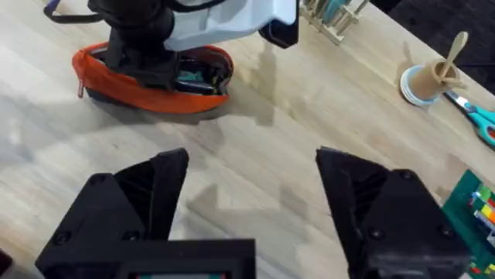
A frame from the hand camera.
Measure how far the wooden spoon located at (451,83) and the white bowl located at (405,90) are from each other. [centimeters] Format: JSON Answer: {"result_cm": 7.6}
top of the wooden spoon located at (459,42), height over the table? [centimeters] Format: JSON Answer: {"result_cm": 11.8}
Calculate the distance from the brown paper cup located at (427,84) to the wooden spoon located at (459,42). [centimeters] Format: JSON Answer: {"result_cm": 8.0}
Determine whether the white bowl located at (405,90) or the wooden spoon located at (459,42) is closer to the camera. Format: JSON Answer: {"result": "wooden spoon"}
